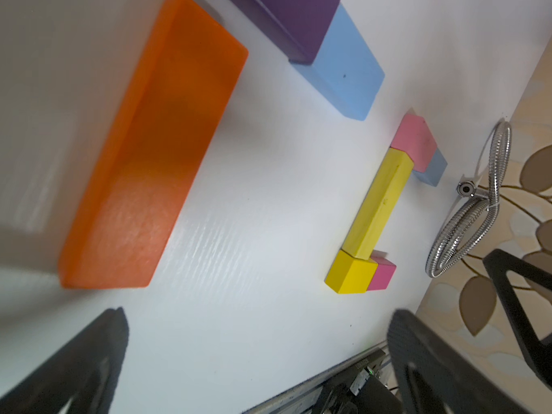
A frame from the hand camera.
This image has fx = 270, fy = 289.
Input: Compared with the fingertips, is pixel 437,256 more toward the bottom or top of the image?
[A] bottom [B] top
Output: [B] top
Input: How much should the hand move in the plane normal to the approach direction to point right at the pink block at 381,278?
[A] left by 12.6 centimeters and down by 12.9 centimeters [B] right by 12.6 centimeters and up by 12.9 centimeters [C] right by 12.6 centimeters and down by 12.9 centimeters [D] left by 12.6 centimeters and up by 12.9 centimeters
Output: [C] right by 12.6 centimeters and down by 12.9 centimeters
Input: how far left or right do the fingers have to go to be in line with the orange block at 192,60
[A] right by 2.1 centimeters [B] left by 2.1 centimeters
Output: [B] left by 2.1 centimeters
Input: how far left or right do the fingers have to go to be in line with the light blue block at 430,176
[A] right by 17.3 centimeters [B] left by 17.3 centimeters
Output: [A] right by 17.3 centimeters
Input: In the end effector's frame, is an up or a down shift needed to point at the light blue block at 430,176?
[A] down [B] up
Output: [A] down
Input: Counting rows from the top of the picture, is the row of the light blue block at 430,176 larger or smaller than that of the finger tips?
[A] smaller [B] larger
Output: [A] smaller
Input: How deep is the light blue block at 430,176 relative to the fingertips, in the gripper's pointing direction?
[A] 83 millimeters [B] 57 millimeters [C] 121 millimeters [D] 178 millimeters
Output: [D] 178 millimeters
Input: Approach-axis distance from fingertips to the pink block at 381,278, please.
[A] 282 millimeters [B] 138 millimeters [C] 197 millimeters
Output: [B] 138 millimeters
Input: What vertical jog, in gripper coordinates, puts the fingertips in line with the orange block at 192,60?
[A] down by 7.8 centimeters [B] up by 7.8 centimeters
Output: [B] up by 7.8 centimeters
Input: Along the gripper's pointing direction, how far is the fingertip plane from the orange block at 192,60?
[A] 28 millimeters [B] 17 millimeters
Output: [A] 28 millimeters
